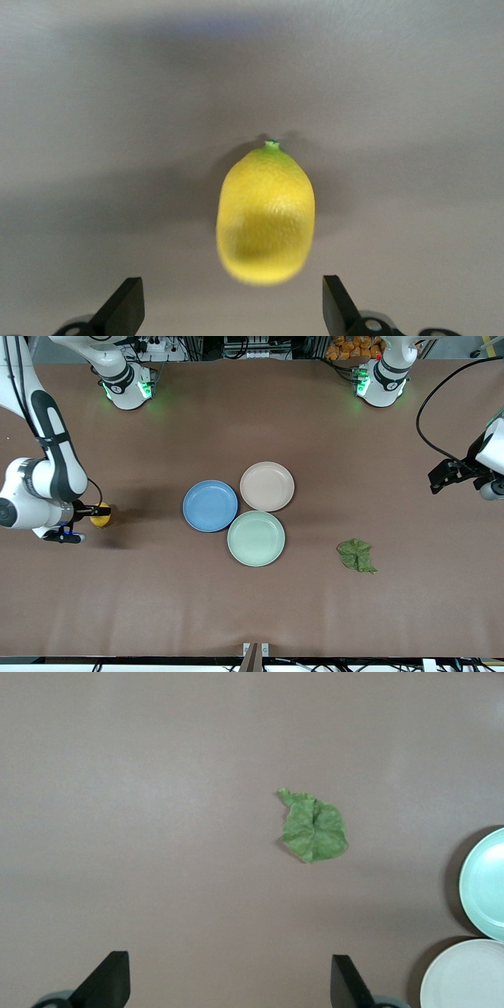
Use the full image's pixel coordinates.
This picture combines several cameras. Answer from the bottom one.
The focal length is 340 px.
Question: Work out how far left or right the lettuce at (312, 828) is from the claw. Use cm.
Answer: Approximately 11.2 cm to the right.

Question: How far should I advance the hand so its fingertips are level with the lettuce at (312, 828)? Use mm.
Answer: 421 mm in the pointing direction.

